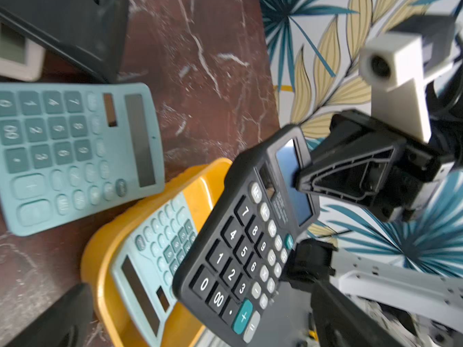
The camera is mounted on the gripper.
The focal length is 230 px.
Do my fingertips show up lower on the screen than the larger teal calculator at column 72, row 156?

yes

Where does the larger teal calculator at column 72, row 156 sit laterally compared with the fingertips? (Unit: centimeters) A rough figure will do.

left by 12 cm

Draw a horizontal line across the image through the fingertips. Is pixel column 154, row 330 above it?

no

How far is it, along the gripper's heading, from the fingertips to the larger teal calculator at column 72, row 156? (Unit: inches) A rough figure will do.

5 in

